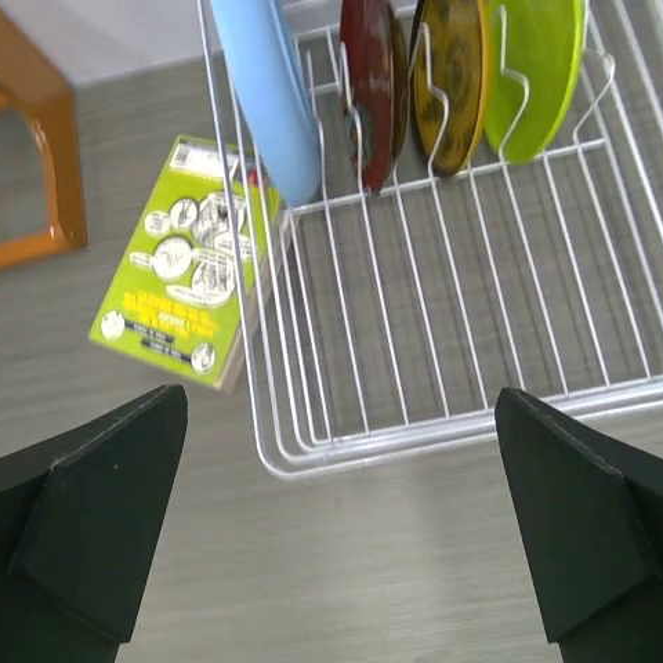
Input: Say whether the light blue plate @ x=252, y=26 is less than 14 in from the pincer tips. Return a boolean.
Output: true
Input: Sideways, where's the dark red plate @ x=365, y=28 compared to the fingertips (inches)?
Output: right: 0.5 in
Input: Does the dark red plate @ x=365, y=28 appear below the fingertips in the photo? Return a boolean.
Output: false
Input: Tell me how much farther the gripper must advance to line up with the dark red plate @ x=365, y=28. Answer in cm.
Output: 31.8 cm
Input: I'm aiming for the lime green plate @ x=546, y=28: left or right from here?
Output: right
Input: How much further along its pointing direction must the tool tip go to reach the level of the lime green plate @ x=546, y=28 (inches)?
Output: 12.3 in
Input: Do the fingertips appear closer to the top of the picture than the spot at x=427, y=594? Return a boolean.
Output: true
